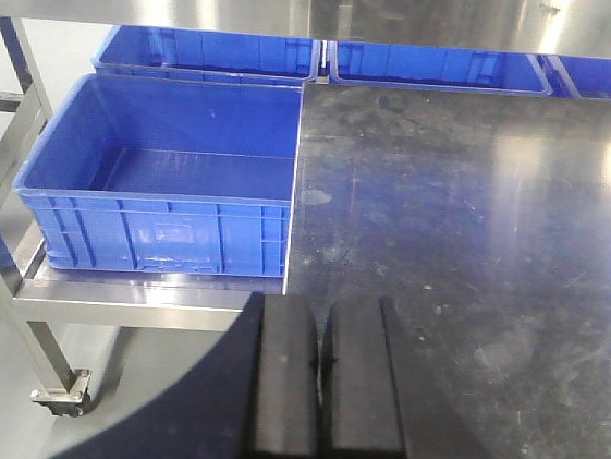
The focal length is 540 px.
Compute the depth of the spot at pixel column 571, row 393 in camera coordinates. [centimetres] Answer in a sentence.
The distance from the camera to the spot at pixel column 571, row 393 is 29.9 cm.
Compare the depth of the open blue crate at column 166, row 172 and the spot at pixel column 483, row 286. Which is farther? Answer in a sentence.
Seen from the camera, of the open blue crate at column 166, row 172 and the spot at pixel column 483, row 286 the further one is the open blue crate at column 166, row 172.
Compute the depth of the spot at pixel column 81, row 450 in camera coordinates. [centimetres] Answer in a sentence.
Along the camera's viewing axis, the spot at pixel column 81, row 450 is 6.5 cm out.
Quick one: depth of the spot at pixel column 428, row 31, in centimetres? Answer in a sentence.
The spot at pixel column 428, row 31 is at a depth of 48.3 cm.
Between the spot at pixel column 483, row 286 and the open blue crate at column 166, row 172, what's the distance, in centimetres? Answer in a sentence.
The vector from the spot at pixel column 483, row 286 to the open blue crate at column 166, row 172 has a length of 79.9 cm.
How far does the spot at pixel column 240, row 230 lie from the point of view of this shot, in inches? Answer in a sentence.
Seen from the camera, the spot at pixel column 240, row 230 lies at a depth of 31.2 in.
